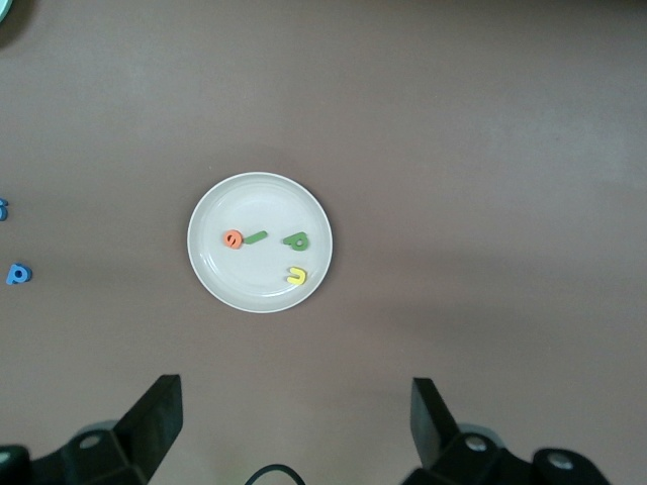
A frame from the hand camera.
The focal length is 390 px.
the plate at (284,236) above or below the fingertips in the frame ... above
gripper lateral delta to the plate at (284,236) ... left 4.4cm
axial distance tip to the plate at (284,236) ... 39.7cm
